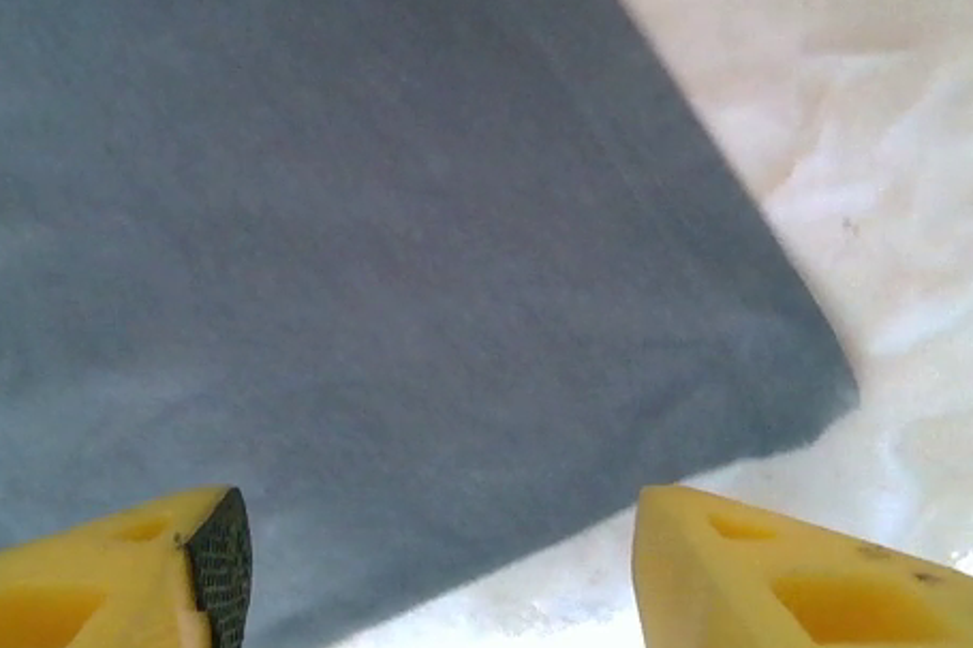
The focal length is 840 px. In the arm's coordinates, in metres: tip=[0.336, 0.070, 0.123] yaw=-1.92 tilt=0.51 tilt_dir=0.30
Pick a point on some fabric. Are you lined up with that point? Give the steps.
Fabric: pixel (212, 131)
Spot straight below the gripper: (590, 332)
Error right in the image ≈ -0.102 m
Error up in the image ≈ 0.050 m
Image right, in the arm's axes = (cos(yaw), sin(yaw)) = (cos(-1.92), sin(-1.92)) = (-0.342, -0.940)
Image up, in the arm's axes = (-sin(yaw), cos(yaw)) = (0.940, -0.342)
Move = error right × image right + error up × image up = -0.102 × (-0.342, -0.940) + 0.050 × (0.940, -0.342) = (0.082, 0.079) m
Goal = tip + move = (0.336, 0.070) + (0.082, 0.079) = (0.418, 0.149) m
Length of the move = √(0.082² + 0.079²) = 0.114 m
Lined up (within 0.02 m)? 0.114 ≥ 0.02, so no
